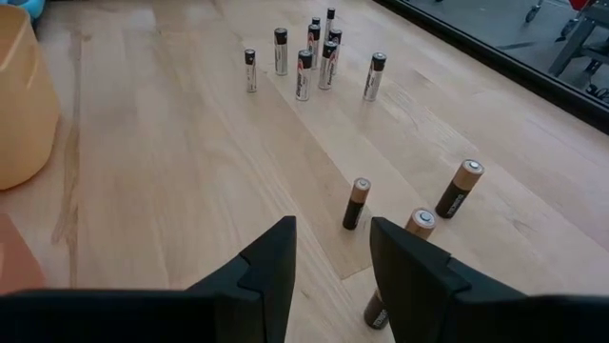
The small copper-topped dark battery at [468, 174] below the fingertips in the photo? no
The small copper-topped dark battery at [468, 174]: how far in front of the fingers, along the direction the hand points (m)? approx. 0.085 m
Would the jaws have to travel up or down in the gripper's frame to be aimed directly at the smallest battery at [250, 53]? up
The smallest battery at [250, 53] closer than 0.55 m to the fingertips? yes
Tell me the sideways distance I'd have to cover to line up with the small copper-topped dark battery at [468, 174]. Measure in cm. 9.0 cm to the right
